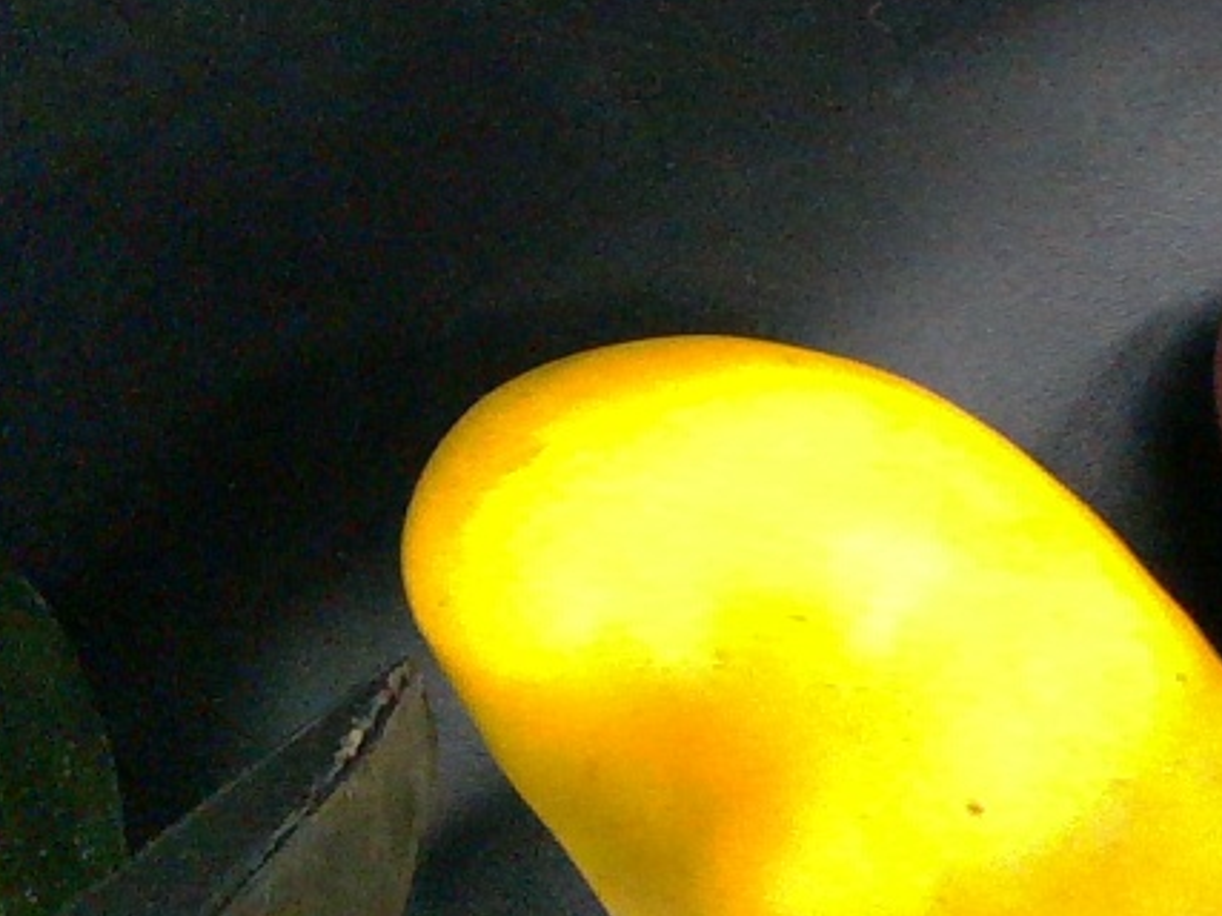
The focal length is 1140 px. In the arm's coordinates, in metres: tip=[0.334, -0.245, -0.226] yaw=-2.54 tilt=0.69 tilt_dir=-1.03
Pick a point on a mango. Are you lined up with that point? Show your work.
Mango: pixel (868, 791)
Going straight down, the gripper lands at: (871, 684)
Error right in the image ~ -0.001 m
Error up in the image ~ -0.007 m
Image right, in the arm's axes = (cos(yaw), sin(yaw)) = (cos(-2.54), sin(-2.54)) = (-0.824, -0.566)
Image up, in the arm's axes = (-sin(yaw), cos(yaw)) = (0.566, -0.824)
Move = error right * image right + error up * image up = -0.001 * (-0.824, -0.566) + (-0.007) * (0.566, -0.824) = (-0.003, 0.006) m
New position = tip + move = (0.334, -0.245) + (-0.003, 0.006) = (0.331, -0.239) m
Distance to move = sqrt((-0.003)**2 + 0.006**2) = 0.007 m
Lined up (within 0.02 m)? 0.007 < 0.02, so yes
